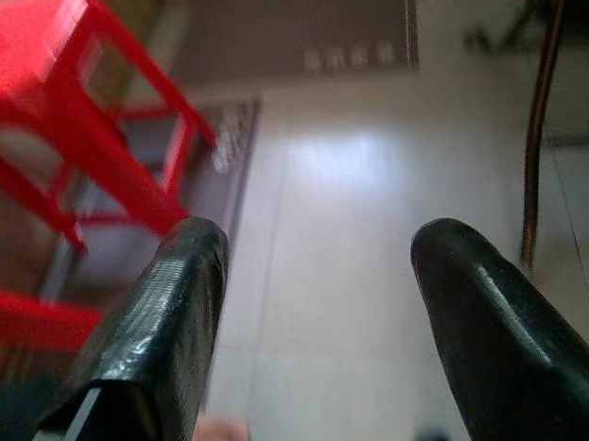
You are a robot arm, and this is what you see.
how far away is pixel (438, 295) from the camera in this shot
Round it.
The camera sees pixel (438, 295) at a depth of 9 cm.

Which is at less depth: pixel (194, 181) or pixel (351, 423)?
When pixel (194, 181) and pixel (351, 423) are compared by distance to the camera, the closer is pixel (351, 423).

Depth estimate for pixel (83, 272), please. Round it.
From the lens, pixel (83, 272) is about 91 cm away.

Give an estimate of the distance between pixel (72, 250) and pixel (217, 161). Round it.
Measured in 3D, the distance from pixel (72, 250) to pixel (217, 161) is 42 cm.

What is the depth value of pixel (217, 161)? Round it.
Pixel (217, 161) is at a depth of 98 cm.

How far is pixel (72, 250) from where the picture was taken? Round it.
The estimated depth of pixel (72, 250) from the camera is 94 cm.

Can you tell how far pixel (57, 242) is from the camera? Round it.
The camera sees pixel (57, 242) at a depth of 92 cm.

